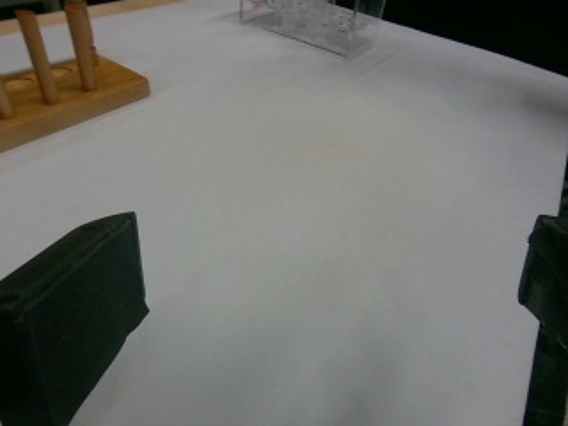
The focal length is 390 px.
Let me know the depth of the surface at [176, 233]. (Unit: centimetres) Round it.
21 cm
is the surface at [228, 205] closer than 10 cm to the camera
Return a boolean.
false
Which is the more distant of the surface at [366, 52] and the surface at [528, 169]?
the surface at [366, 52]
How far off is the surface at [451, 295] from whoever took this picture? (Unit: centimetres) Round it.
20 cm
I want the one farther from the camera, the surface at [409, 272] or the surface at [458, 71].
the surface at [458, 71]
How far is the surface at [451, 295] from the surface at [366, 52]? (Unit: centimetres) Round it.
36 cm
